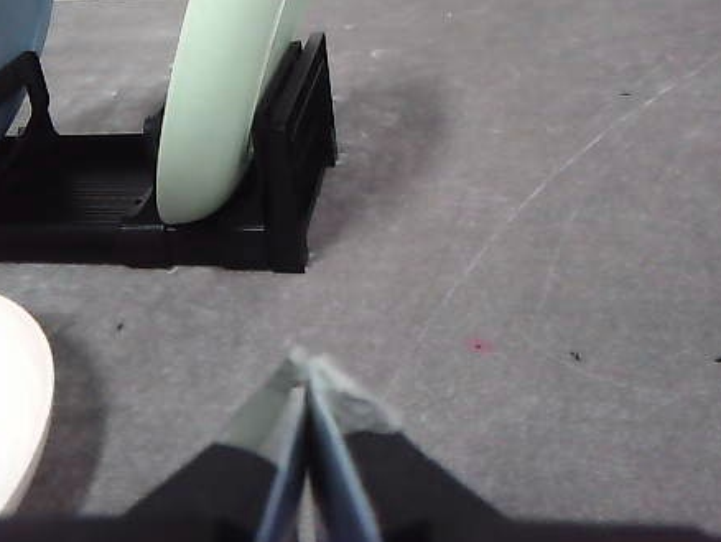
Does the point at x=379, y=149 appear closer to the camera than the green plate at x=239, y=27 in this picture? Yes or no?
no

